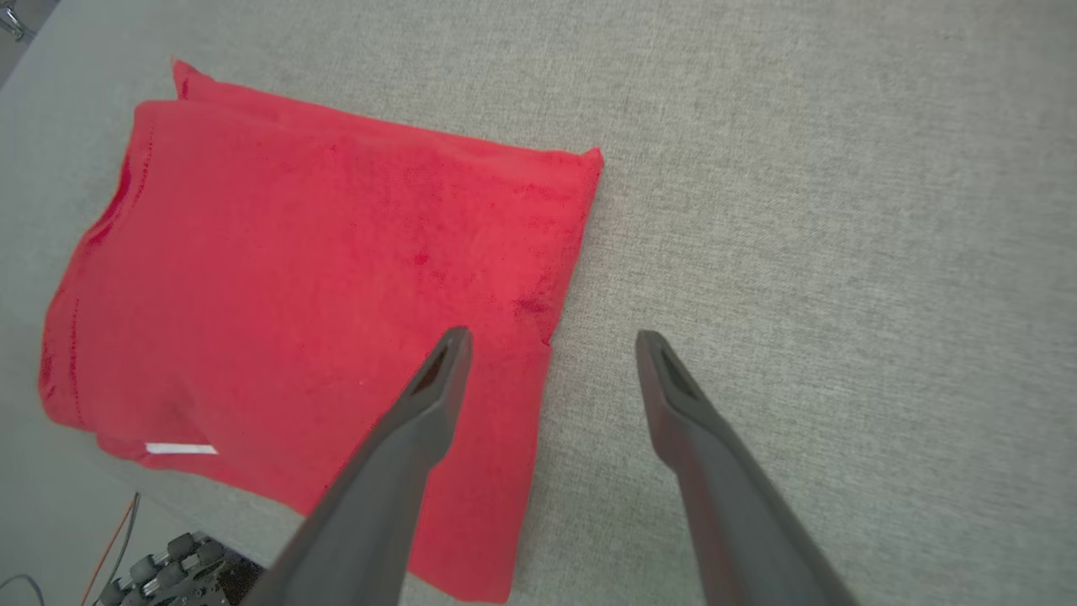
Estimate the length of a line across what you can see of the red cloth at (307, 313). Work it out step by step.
Physical size ~ 16.0 cm
Endpoints: (268, 496), (351, 115)
Size in the image = sqrt((351 - 268)**2 + (496 - 115)**2) = 390 px
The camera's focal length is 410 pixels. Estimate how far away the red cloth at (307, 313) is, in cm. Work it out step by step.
Distance = focal length * physical size / size in the image = 410 * 16.0 / 390 = 16.8 cm
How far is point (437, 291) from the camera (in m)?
0.145
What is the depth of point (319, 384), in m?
0.148
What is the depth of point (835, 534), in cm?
12.6
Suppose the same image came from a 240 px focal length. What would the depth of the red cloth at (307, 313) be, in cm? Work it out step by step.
Distance = focal length * physical size / size in the image = 240 * 16.0 / 390 = 9.8 cm
